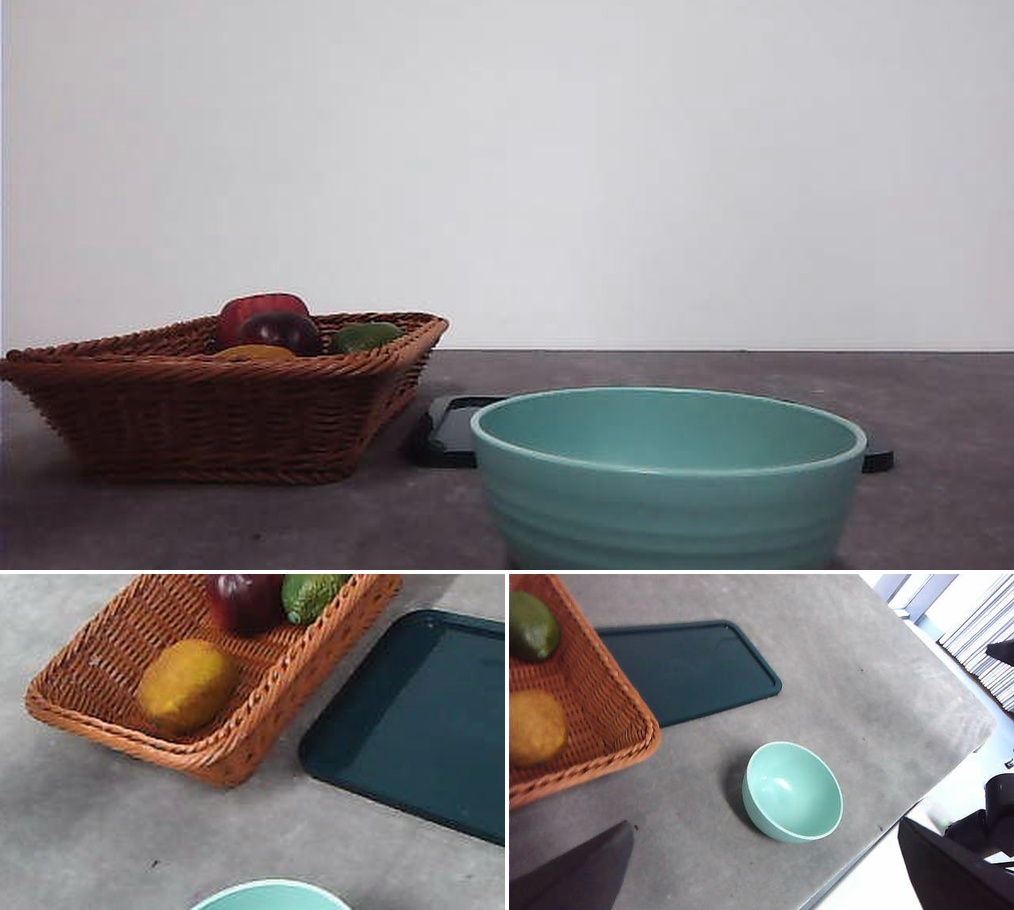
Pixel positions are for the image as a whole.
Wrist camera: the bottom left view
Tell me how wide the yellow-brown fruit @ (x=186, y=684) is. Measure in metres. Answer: 0.070 m
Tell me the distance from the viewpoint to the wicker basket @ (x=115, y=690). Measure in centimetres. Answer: 57.9 cm
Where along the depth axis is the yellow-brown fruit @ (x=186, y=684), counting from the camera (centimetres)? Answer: 50.8 cm
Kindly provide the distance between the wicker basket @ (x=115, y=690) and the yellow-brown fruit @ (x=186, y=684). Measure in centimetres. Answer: 9.6 cm
